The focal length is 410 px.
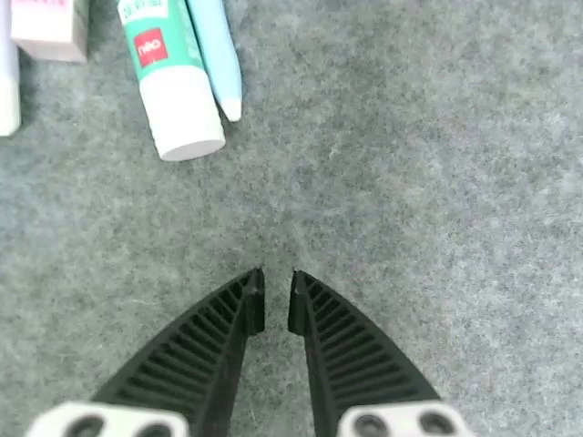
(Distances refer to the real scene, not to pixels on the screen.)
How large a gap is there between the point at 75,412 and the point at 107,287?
6.0 centimetres

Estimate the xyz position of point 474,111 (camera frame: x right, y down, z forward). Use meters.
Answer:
(0.063, -0.039, 0.149)

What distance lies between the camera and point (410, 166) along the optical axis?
0.474 feet

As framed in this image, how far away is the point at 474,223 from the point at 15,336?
153 mm

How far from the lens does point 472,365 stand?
0.478 feet

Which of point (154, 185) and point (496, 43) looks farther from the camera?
point (496, 43)

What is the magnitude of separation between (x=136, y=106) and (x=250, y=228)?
0.053 meters

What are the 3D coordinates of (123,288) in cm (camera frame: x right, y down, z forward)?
(-5.4, 2.1, 12.7)

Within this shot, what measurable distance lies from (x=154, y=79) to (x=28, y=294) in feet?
0.242

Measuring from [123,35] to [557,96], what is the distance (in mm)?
156

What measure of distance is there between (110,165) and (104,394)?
7.4 cm

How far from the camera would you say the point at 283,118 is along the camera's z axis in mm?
138

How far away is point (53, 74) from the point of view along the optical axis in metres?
0.127

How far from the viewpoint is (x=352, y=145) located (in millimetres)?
141

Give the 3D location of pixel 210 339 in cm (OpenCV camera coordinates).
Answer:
(-2.1, 2.9, 9.8)

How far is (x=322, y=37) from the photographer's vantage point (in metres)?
0.141

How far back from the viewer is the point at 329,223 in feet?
0.454

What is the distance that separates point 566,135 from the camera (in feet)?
0.510

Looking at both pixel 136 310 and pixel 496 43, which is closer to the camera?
pixel 136 310

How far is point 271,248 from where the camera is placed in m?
0.135

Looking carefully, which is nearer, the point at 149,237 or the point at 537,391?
the point at 149,237
